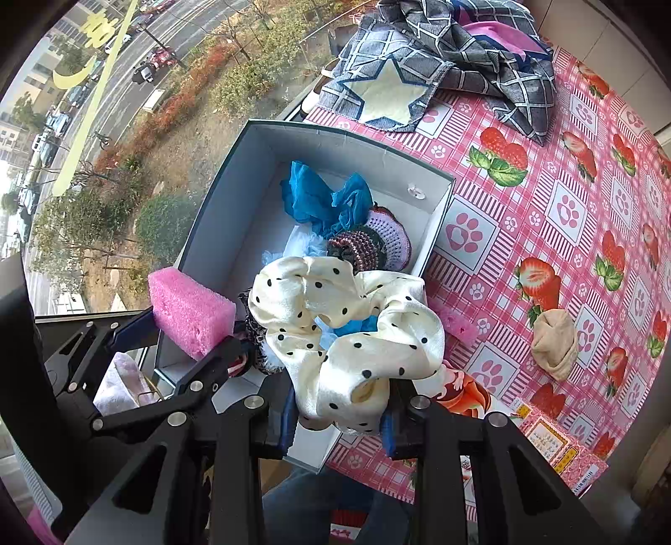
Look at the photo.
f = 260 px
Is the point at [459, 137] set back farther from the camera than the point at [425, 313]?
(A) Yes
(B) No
A
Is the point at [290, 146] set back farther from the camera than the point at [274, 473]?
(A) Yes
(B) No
B
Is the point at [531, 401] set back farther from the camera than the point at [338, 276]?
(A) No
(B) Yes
B
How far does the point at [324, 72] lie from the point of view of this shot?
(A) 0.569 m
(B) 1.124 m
A
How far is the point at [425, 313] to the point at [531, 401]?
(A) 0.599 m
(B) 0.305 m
B
